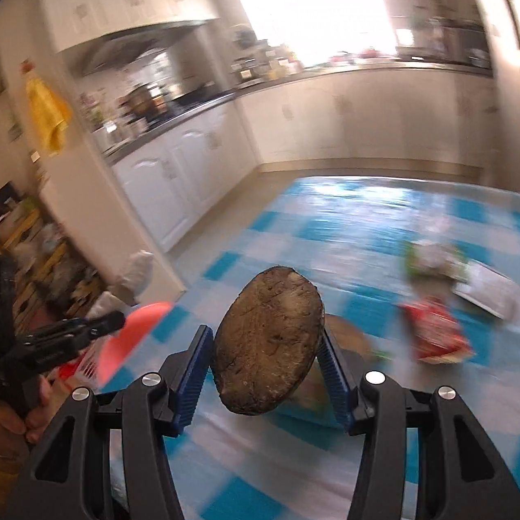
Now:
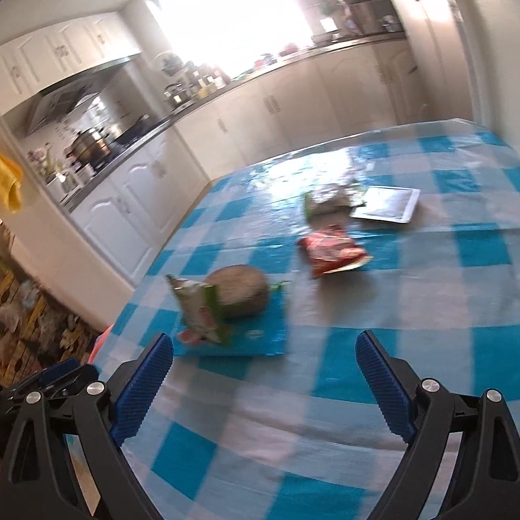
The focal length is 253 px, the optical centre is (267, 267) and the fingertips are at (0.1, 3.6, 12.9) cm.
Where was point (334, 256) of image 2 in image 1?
[442, 342]
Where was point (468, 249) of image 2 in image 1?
out of view
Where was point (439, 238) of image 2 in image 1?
out of view
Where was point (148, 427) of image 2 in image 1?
[199, 470]
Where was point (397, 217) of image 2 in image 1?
[493, 308]
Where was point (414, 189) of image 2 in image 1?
[509, 278]
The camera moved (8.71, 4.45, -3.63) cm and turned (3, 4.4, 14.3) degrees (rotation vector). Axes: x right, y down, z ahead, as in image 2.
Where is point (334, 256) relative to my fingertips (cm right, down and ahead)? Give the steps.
Same point in image 1: (442, 342)
Lens distortion: too large to triangulate
Depth by eye ≈ 21.2 cm
Right of the camera = (x - centre x) × depth / focal length = (334 - 267) × 21.2 / 253 = 5.6 cm
Down from the camera = (y - centre y) × depth / focal length = (256 - 267) × 21.2 / 253 = -0.9 cm
From the fingertips = (right, down, depth) - fingertips = (5.6, -0.9, 21.2) - (0.1, 3.6, 12.9) = (5.5, -4.5, 8.3) cm
Between the fingers? no
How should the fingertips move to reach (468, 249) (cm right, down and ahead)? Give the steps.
Same point in image 1: out of view, so can't triangulate
Depth by eye ≈ 16.9 cm
Right of the camera ≈ 17.7 cm
Down from the camera ≈ -1.6 cm
From the fingertips = (right, down, depth) - fingertips = (17.7, -1.6, 16.9) - (0.1, 3.6, 12.9) = (17.6, -5.2, 4.0) cm
Between the fingers? no
